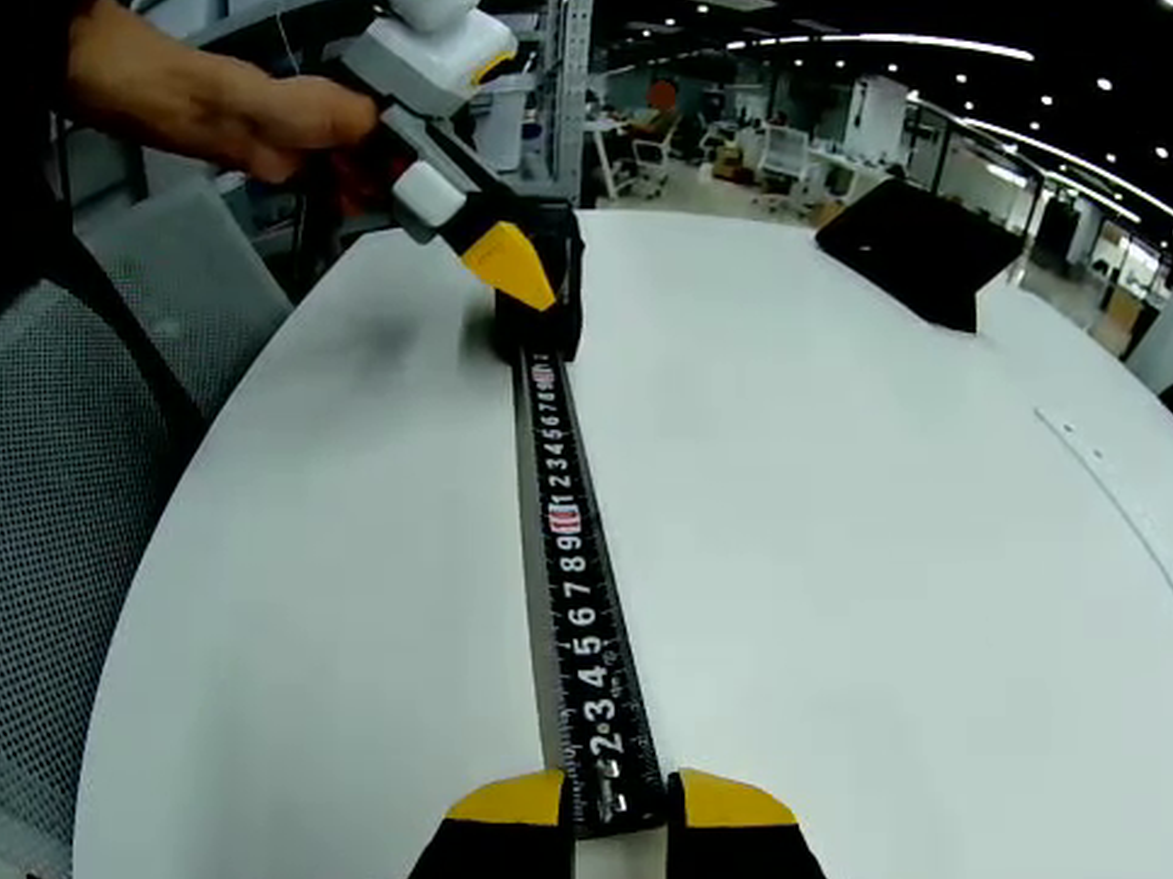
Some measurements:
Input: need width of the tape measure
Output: 1.1 inches
